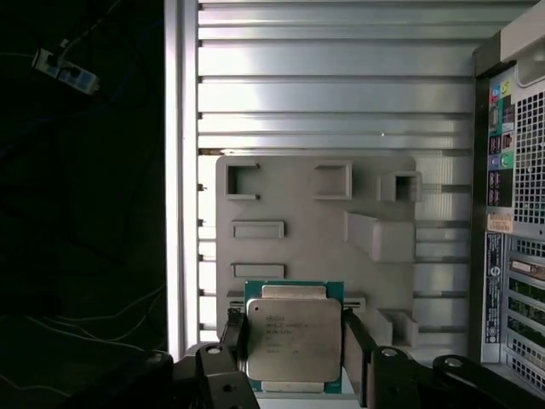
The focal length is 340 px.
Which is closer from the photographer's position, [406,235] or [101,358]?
[406,235]

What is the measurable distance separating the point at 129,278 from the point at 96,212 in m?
0.27

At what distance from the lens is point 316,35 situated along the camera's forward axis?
0.37m

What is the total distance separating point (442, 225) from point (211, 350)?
33.6cm

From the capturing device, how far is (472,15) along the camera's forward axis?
1.180 feet

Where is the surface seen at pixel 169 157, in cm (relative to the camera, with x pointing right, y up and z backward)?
(-11.3, 6.0, -37.7)

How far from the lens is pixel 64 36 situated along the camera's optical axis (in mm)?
1188

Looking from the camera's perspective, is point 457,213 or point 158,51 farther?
point 158,51

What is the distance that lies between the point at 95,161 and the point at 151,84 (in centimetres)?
33.9

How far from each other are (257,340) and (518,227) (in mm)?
285

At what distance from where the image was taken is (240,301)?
1.204 ft

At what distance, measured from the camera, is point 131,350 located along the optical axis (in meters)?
1.25

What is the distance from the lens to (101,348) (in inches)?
49.28

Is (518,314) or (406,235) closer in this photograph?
(406,235)

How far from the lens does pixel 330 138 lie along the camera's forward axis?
1.222 ft

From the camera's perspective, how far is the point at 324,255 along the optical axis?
371mm

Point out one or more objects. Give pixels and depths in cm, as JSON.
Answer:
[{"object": "ribbed tabletop", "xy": [341, 85], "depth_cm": 36.8}, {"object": "grey fixture plate", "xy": [315, 231], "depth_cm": 37.0}, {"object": "cpu", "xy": [294, 336], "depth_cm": 14.8}]

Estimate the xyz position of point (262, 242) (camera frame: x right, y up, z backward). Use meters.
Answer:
(-0.009, -0.034, -0.370)
